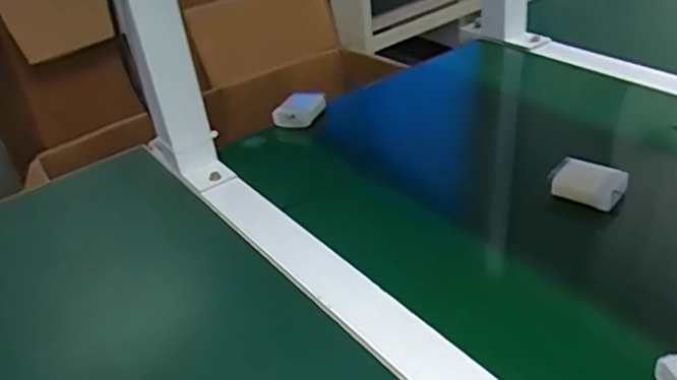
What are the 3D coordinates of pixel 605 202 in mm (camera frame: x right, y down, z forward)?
(209, 10, 494)

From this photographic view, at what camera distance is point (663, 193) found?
163.9 centimetres

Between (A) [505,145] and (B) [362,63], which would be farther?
(B) [362,63]

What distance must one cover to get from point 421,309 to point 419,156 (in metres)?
0.287

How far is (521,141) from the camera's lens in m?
1.677

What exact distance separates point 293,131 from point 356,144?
4.58 inches

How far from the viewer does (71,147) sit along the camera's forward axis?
3.345 feet

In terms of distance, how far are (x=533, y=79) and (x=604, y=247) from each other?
505 millimetres

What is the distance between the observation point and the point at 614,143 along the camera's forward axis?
1.651 meters

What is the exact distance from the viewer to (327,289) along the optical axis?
579 millimetres

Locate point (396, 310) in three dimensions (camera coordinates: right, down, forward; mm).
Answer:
(58, 120, 627)

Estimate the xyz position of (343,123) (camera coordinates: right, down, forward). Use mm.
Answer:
(5, -77, 729)

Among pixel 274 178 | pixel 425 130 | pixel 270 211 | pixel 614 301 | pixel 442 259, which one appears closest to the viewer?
pixel 270 211

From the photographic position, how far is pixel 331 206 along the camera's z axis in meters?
0.803

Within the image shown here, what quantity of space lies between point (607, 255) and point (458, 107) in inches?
42.73

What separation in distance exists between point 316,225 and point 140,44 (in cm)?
33.8

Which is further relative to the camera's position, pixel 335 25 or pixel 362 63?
pixel 335 25

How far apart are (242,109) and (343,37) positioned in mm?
844

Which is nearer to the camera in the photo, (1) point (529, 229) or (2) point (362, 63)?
(2) point (362, 63)

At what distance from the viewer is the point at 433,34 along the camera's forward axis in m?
2.177

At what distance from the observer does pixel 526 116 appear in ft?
5.586

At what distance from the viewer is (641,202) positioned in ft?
5.468

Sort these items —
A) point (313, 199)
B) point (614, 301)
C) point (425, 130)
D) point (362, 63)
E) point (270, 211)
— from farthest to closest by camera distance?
point (614, 301) > point (362, 63) > point (425, 130) > point (313, 199) > point (270, 211)
